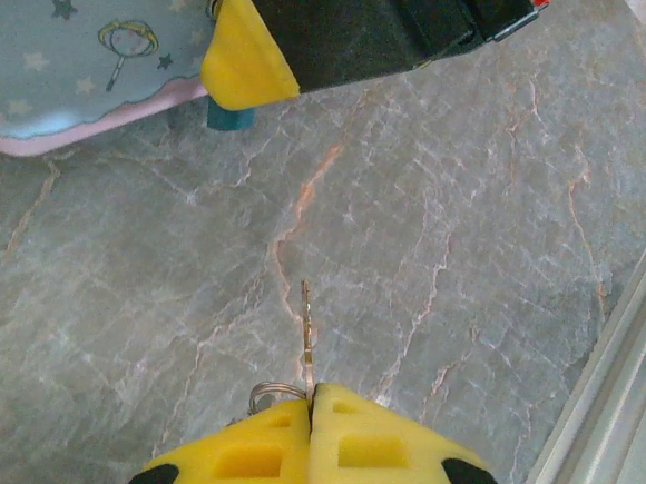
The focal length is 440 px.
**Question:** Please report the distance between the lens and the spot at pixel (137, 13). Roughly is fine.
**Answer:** approx. 13 cm

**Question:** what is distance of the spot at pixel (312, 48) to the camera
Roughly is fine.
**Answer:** approx. 12 cm

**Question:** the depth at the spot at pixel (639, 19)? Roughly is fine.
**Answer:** approx. 55 cm

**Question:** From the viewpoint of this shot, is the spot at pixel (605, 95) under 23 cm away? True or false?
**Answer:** false

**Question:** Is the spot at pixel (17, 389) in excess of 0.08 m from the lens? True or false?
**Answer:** true

